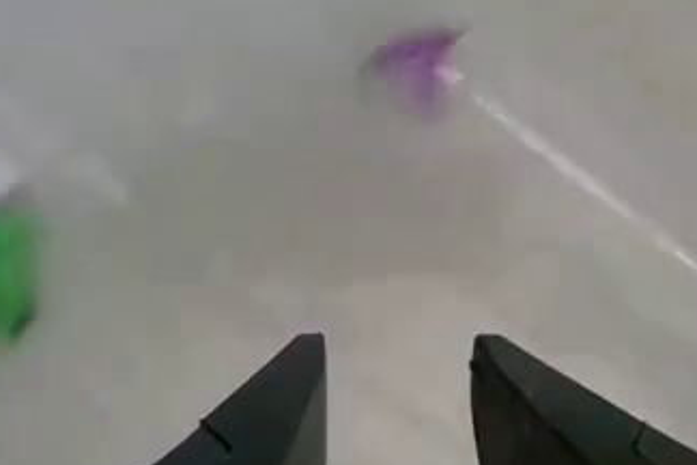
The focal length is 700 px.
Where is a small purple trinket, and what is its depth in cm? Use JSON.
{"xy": [407, 59], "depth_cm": 17.9}
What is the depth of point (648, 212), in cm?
19.0
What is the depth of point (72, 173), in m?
0.18
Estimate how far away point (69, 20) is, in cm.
17.3
